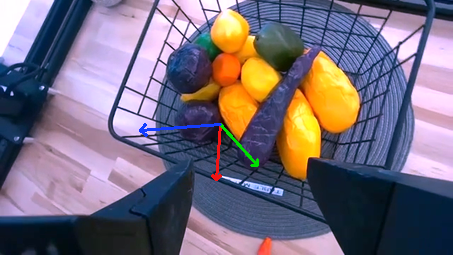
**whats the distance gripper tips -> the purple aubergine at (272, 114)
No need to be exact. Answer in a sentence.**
The separation between the fingertips and the purple aubergine at (272, 114) measures 15 cm.

